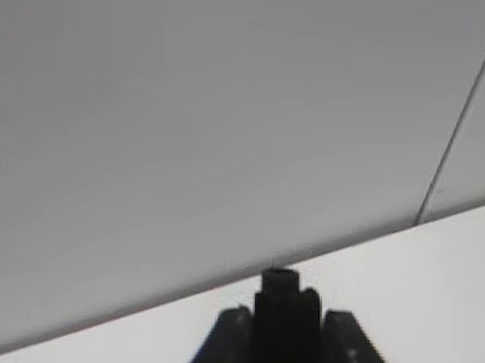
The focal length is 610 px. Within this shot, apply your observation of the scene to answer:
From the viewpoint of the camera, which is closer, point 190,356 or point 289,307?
point 289,307

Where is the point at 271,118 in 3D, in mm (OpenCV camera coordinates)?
(12, -26, 252)

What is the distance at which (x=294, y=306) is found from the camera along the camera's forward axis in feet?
0.359

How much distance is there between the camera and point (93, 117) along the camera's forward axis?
0.716 ft

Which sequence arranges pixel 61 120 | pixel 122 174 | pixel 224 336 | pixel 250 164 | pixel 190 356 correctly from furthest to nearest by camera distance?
pixel 190 356, pixel 250 164, pixel 122 174, pixel 61 120, pixel 224 336

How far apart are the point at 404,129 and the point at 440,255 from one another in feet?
0.327

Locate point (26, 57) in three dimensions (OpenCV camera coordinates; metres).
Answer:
(-0.065, -0.037, 0.191)

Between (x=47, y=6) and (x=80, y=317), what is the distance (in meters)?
0.189

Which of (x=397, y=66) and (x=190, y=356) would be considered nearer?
(x=397, y=66)

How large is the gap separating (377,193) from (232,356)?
24.6cm

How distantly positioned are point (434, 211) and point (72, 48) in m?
0.250

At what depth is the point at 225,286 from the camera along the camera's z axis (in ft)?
1.116

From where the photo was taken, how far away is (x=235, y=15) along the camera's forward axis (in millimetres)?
204

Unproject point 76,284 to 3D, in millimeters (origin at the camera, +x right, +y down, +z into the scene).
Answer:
(-79, 49, 297)

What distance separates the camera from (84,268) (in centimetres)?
28.9

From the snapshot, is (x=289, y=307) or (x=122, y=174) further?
(x=122, y=174)

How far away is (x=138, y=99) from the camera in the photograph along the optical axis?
8.60 inches

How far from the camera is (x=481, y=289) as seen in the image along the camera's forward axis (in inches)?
13.36

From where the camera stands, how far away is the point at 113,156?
23.7cm

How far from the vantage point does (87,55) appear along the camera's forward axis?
197 millimetres

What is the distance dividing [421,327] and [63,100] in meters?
0.222

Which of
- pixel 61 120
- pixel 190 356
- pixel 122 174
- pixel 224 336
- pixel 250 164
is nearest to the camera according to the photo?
pixel 224 336

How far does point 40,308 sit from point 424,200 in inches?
8.56
